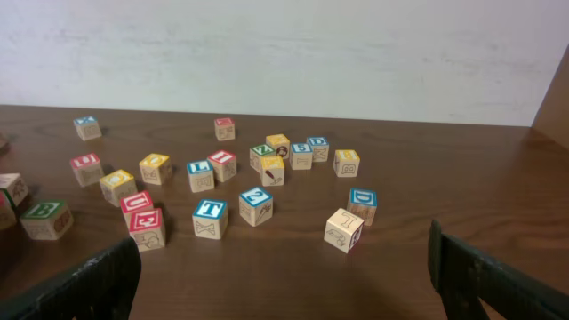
If the picture were rotated 90 degrees to the right, would the yellow block seen at <271, 163> sit above or below the yellow-faced wooden cube seen at <117, 182>? Format: JSON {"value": "below"}
Sliding the yellow-faced wooden cube seen at <117, 182> away from the yellow block seen at <271, 163>? Push it left or right, as the camera sees it? Format: JSON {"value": "left"}
